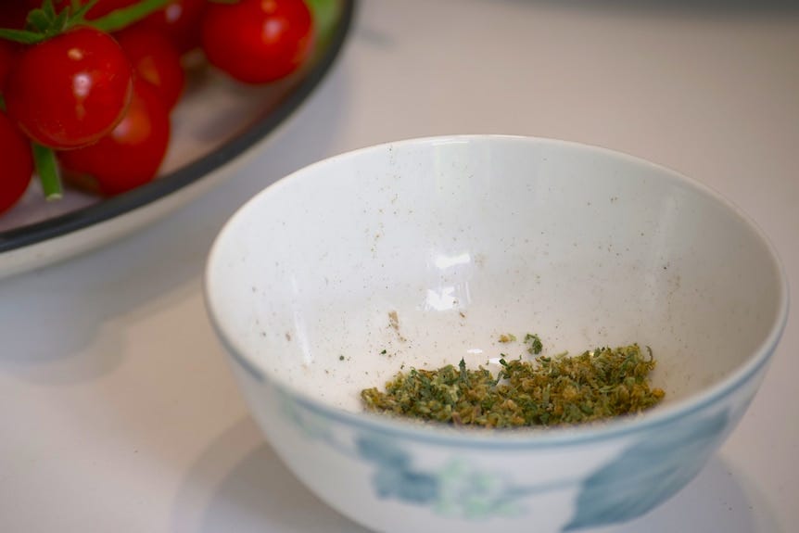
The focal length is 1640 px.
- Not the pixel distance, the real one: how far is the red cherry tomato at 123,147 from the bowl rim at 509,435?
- 158 mm.
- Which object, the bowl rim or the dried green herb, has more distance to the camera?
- The dried green herb.
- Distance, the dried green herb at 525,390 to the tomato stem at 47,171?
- 134 mm.
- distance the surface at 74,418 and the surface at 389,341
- 72 mm.
